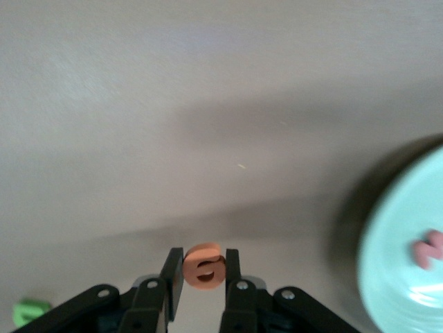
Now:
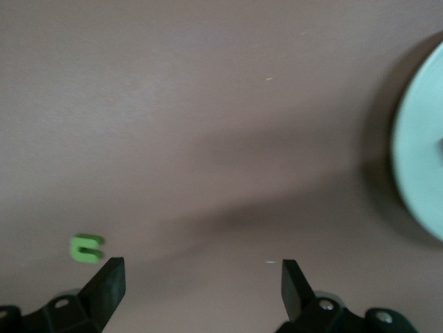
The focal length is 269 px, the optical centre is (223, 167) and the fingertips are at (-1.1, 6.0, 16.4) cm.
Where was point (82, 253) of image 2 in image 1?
[25, 321]
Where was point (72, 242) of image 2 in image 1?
[15, 309]
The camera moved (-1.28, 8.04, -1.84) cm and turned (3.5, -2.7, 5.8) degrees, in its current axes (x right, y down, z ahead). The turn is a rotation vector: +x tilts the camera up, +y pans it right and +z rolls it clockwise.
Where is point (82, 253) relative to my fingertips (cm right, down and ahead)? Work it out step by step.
In image 1: (25, 321)
Lens distortion: small
With the camera's turn undone = (25, 321) rotated by (-3.5, 2.7, -5.8) degrees = (54, 357)
Shift in y = 357 - 253 = 104 px
Pixels from centre = 357 - 167 = 190 px
Depth = (focal length · move down - pixels from centre · move ahead) / shift = (269 · 8.04 - 190 · (-1.84)) / 104 = (2162.76 - (-349.6)) / 104 = 2512.36 / 104 = 24.2 cm
Right of the camera ≈ -12.9 cm
Down from the camera ≈ 7.8 cm
Offset = (right, down, depth) - fingertips = (-12.9, 7.8, 24.2) - (-1.1, 6.0, 16.4) = (-11.8, 1.8, 7.8) cm
Between the fingers? no
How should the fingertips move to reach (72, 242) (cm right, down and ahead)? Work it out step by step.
In image 1: (15, 309)
Lens distortion: small
With the camera's turn undone = (15, 309) rotated by (-3.5, 2.7, -5.8) degrees = (43, 345)
Shift in y = 345 - 242 = 103 px
Pixels from centre = 345 - 167 = 178 px
Depth = (focal length · move down - pixels from centre · move ahead) / shift = (269 · 8.04 - 178 · (-1.84)) / 103 = (2162.76 - (-327.52)) / 103 = 2490.28 / 103 = 24.2 cm
Right of the camera = (x - centre x) · depth / focal length = (72 - 223) · 24.2 / 269 = -13.6 cm
Down from the camera = (y - centre y) · depth / focal length = (242 - 167) · 24.2 / 269 = 6.7 cm
Offset = (right, down, depth) - fingertips = (-13.6, 6.7, 24.2) - (-1.1, 6.0, 16.4) = (-12.5, 0.7, 7.8) cm
Between the fingers? no
